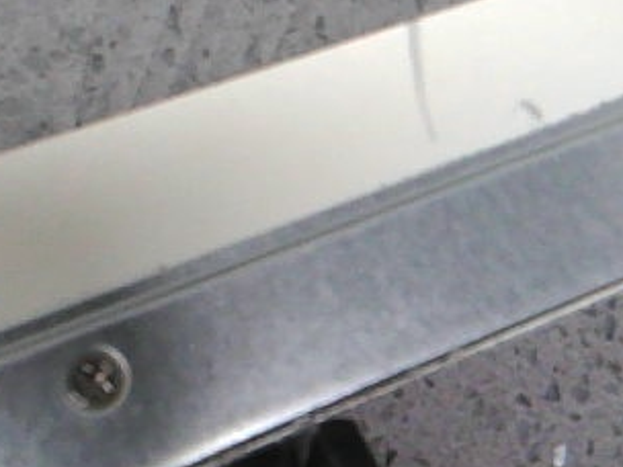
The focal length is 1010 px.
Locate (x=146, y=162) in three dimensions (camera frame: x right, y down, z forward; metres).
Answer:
(-0.019, -0.008, 0.115)

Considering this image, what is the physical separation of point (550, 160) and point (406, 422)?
0.149 feet

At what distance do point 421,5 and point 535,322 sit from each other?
0.07 metres

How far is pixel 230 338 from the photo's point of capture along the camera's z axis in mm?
111

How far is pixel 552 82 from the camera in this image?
0.13 metres

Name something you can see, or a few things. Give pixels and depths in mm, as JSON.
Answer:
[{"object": "brushed metal strip", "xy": [320, 330], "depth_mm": 113}, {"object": "screw", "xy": [97, 379], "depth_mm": 107}, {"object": "open oven door", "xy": [320, 193], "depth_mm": 118}]

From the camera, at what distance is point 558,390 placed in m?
0.15

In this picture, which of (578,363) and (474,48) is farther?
(578,363)

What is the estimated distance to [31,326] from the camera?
0.11 metres

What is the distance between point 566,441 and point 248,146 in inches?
2.69

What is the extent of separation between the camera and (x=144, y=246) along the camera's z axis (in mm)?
113

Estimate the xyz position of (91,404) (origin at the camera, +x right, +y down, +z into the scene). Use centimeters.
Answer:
(-2.3, 1.8, 10.7)

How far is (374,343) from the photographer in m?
0.11

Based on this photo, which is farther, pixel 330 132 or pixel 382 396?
pixel 382 396

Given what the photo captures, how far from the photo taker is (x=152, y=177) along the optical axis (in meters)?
0.12

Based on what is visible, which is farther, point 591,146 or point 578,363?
point 578,363

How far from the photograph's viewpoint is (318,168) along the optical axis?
11.9 cm
